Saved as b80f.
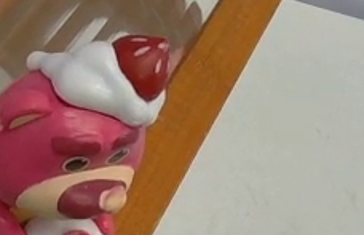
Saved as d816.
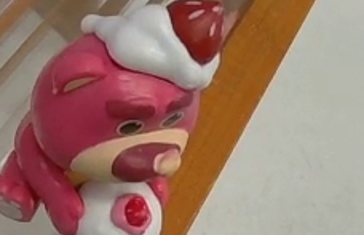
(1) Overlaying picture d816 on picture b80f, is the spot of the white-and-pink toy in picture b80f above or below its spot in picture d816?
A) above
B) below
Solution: B)
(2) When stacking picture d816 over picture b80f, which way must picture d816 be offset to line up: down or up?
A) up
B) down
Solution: B)
